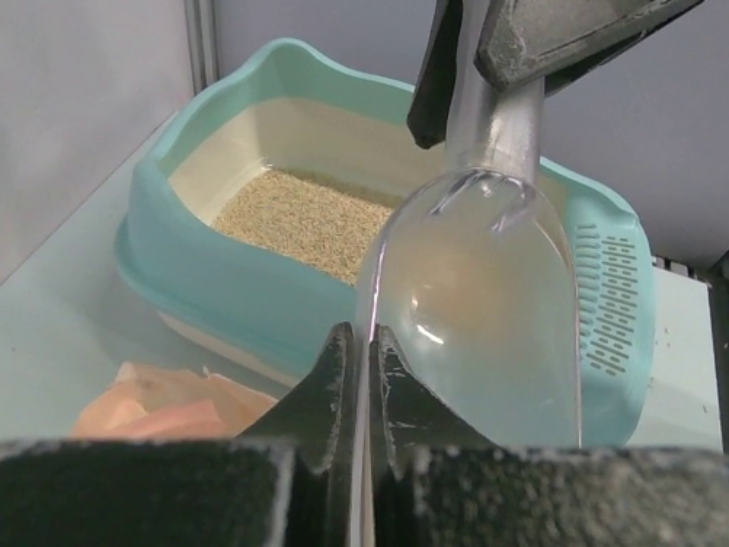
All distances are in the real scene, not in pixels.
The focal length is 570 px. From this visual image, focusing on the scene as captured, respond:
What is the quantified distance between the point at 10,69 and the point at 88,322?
0.750ft

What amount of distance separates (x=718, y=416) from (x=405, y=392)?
1.925 feet

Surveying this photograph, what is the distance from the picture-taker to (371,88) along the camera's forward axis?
58.0cm

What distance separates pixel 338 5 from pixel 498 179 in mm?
568

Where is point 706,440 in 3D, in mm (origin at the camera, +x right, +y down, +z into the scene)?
(328, 160, 540)

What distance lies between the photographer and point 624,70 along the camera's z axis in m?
0.598

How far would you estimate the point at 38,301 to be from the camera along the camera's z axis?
1.765 feet

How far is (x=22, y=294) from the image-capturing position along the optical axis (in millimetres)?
540

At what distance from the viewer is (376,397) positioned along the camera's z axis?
9.6 centimetres

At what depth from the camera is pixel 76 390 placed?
48.9cm

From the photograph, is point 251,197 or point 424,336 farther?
point 251,197

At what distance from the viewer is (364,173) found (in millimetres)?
678

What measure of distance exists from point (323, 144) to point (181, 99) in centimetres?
22.9

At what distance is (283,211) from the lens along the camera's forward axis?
2.116 ft

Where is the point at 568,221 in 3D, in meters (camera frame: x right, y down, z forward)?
(0.207, -0.052, 0.573)

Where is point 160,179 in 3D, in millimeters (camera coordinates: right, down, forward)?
(-151, -69, 419)

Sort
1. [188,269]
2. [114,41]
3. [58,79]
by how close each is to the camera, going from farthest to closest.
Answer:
[114,41], [58,79], [188,269]

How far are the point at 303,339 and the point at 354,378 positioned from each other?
0.325 m

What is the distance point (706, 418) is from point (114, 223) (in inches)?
25.19

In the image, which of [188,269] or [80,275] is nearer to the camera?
[188,269]

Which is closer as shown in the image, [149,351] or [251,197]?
[149,351]

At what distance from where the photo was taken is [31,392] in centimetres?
48.3

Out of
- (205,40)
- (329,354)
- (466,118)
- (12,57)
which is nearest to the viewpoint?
(329,354)
